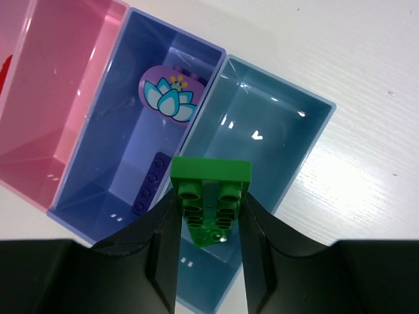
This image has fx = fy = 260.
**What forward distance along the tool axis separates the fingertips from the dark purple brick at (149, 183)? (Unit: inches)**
2.6

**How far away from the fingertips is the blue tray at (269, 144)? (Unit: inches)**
3.9

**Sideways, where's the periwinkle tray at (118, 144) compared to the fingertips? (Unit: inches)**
3.4 to the left

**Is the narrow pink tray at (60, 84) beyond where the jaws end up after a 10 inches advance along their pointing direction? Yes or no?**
No.

